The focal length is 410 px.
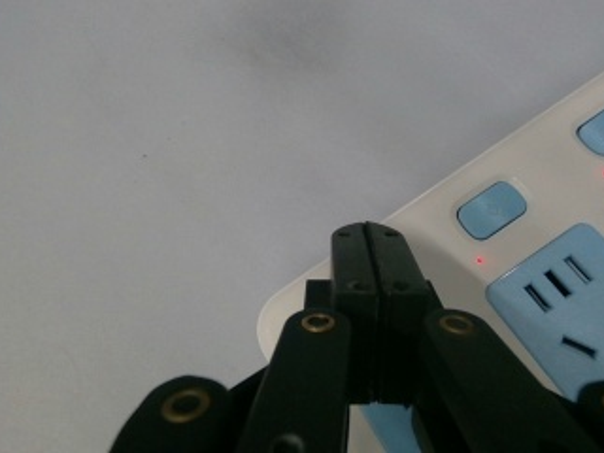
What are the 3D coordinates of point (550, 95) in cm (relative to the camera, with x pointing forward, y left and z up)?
(14.4, -9.1, 4.8)

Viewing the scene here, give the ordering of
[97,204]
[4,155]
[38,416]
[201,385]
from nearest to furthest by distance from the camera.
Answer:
[201,385] → [38,416] → [97,204] → [4,155]

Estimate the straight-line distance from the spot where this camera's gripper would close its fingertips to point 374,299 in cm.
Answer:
3.9

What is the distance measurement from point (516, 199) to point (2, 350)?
0.626 feet

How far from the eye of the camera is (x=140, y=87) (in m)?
0.19

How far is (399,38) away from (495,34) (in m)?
0.04

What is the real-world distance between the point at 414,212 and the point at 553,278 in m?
0.04

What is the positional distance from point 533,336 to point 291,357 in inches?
2.67

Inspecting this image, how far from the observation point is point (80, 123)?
193 mm

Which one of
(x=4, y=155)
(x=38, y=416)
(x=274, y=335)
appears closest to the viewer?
(x=274, y=335)

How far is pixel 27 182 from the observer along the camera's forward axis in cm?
18.9

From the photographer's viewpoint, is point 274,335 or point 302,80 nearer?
point 274,335

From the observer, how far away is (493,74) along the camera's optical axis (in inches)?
6.02

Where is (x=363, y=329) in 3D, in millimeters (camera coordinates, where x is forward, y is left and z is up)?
(75, -11, -19)

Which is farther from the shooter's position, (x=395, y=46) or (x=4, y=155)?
(x=4, y=155)

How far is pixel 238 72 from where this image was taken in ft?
0.59

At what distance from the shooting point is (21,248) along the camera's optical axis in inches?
7.00

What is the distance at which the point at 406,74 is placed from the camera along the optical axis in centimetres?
16.1

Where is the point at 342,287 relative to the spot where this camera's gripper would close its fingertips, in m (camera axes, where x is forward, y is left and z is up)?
(-0.036, 0.007, -0.005)

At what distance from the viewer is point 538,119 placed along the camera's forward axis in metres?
0.12

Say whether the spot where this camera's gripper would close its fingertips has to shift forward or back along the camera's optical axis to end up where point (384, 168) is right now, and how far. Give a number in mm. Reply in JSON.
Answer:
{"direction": "forward", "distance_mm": 38}

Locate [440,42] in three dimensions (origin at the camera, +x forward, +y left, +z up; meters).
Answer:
(0.163, -0.056, 0.075)

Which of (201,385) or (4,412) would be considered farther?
(4,412)

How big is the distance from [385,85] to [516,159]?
6.7 centimetres

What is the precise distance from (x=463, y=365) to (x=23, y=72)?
0.25m

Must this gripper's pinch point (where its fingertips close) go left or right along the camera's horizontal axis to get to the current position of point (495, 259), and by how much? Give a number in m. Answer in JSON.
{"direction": "right", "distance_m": 0.036}

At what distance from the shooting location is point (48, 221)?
17.9 cm
